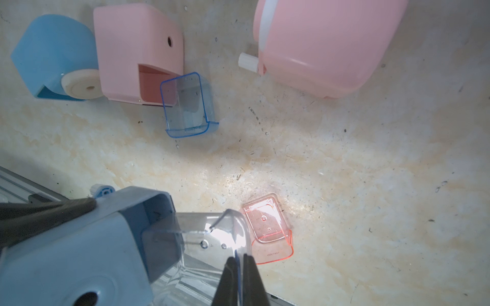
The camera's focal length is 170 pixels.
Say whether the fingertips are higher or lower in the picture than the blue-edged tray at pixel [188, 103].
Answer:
lower
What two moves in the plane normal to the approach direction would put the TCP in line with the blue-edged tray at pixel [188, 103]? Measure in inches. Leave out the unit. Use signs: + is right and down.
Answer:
-2.6, -2.2
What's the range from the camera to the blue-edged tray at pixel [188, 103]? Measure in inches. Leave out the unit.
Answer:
8.0
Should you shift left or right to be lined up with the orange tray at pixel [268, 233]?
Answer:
right
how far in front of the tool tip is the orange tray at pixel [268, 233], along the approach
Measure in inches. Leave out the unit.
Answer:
3.8
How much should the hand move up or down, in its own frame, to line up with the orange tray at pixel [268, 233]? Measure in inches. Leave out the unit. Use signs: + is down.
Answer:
3.4
